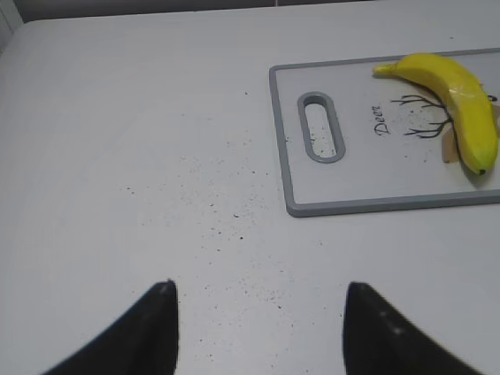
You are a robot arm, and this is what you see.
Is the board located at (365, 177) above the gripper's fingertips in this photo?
Yes.
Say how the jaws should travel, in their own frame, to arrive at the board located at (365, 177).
Go 10.6 cm to the right, 5.6 cm down and 30.4 cm forward.
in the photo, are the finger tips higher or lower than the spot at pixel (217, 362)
The finger tips are higher in the photo.
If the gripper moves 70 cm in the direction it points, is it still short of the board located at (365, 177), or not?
no
